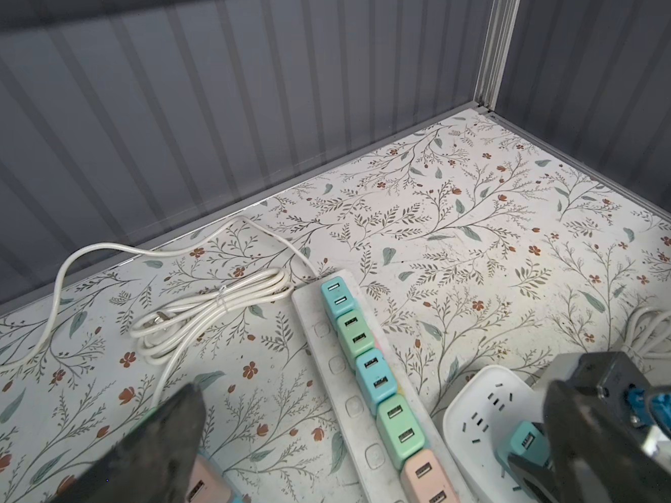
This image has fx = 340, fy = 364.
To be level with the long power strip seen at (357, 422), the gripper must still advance 13.8 cm.
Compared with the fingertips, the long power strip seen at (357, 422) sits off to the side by 1.2 cm to the left.
